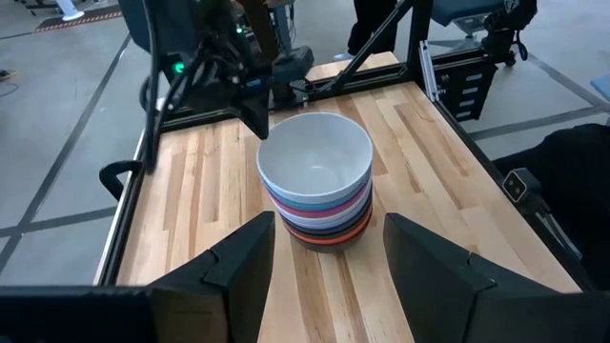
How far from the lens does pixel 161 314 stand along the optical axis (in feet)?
0.130

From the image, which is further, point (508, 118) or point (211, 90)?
point (508, 118)

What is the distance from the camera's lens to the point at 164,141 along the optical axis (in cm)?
82.5

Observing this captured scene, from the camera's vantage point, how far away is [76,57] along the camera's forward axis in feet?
12.069

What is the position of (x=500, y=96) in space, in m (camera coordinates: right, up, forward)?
(1.386, 0.555, 2.189)

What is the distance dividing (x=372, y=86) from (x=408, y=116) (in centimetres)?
15.9

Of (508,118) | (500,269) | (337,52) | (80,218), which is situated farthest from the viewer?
(337,52)

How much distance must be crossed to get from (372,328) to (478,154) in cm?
42.8

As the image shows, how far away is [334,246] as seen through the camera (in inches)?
18.47

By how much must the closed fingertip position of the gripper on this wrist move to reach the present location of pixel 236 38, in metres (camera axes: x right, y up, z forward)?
(-0.079, 0.152, 0.191)

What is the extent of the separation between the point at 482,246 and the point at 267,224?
0.526 metres

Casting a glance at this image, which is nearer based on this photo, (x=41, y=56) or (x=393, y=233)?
(x=393, y=233)

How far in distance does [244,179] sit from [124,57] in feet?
12.092

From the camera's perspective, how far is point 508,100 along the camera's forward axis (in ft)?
7.063

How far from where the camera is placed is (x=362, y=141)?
42.0 cm

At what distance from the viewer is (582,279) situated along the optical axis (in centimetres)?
45.3

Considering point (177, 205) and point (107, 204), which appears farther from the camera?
point (107, 204)

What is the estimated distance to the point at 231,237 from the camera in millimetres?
84

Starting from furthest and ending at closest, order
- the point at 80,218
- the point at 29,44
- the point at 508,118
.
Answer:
1. the point at 29,44
2. the point at 508,118
3. the point at 80,218

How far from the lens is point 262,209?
0.624 meters

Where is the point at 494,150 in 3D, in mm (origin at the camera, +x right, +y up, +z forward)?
(1128, 146, 1848)

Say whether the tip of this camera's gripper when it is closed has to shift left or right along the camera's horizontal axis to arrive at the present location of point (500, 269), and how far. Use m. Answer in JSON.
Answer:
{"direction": "right", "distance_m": 0.030}

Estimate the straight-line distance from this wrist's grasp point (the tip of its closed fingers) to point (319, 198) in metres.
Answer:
0.263

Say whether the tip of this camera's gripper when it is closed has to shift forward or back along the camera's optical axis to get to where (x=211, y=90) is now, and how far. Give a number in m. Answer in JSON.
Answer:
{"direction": "forward", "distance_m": 0.216}

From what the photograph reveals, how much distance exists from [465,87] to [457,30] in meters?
2.166

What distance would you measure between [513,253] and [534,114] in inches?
78.29

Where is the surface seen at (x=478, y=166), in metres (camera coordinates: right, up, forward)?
(0.352, 0.017, 0.628)
